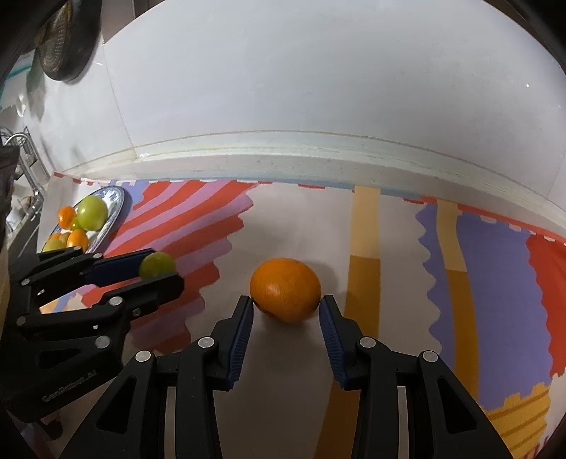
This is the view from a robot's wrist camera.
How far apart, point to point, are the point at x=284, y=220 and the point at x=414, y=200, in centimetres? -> 12.8 centimetres
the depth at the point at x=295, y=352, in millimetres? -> 122 millimetres
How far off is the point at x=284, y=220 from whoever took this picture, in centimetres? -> 19.4 centimetres
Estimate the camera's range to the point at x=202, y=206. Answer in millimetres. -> 219 millimetres
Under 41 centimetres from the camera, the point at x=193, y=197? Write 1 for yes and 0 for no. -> 1
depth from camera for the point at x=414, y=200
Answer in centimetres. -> 18.4 centimetres
